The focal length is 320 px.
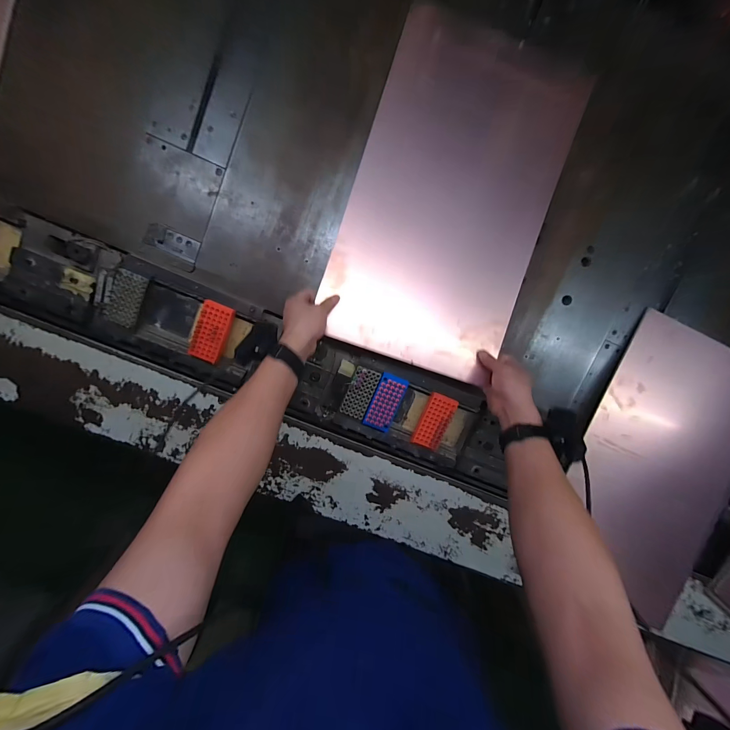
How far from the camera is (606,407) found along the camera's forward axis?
0.635 metres

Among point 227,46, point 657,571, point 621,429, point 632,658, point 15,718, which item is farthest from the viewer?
point 657,571

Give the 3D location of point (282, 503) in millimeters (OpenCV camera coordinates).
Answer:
(-164, 276, 634)

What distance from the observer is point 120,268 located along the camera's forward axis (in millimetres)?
585

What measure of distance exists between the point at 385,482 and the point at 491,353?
1.043 ft

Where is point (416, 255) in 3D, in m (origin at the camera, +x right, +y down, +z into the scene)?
(0.098, -0.209, 0.607)

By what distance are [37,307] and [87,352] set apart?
175 millimetres

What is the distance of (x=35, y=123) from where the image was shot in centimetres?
57.1

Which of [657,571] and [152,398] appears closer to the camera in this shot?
[152,398]

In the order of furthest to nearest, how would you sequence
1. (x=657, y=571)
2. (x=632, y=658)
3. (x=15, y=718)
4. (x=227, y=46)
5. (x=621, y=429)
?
(x=657, y=571) > (x=621, y=429) > (x=227, y=46) > (x=632, y=658) > (x=15, y=718)

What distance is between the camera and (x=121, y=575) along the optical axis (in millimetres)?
250

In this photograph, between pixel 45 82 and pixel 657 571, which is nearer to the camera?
pixel 45 82

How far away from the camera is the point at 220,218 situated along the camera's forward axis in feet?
1.926

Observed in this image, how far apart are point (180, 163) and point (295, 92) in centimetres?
23.9

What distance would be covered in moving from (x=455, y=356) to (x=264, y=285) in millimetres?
386

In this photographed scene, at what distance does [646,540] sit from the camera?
737 millimetres

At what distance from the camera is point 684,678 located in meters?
1.024

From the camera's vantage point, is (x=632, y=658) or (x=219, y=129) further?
(x=219, y=129)

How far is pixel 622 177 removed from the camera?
592mm

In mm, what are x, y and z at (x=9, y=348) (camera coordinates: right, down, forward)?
(-624, -29, 558)

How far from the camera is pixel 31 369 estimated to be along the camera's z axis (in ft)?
1.859

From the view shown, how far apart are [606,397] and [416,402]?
0.376 meters

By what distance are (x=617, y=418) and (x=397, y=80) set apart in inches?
29.63
